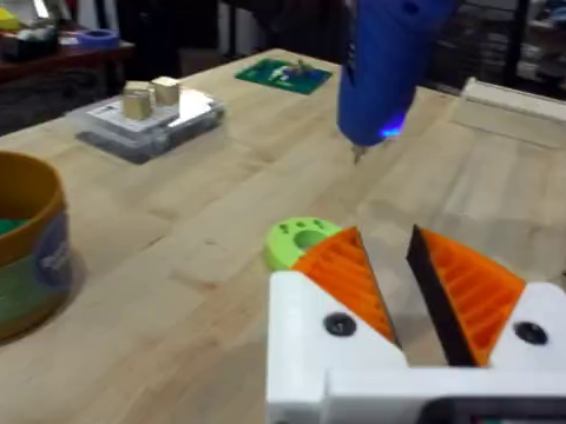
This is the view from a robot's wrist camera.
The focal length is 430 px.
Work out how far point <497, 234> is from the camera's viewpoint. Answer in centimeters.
49.6 centimeters from the camera.
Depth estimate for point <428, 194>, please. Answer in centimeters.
Its depth is about 55.0 centimeters.
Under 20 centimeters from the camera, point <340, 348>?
yes
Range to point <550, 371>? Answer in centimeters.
Point <550, 371> sits about 8.0 centimeters away.
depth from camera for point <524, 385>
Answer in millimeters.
74 millimeters or so.
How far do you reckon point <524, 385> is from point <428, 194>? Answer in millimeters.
Estimated: 500 millimeters.
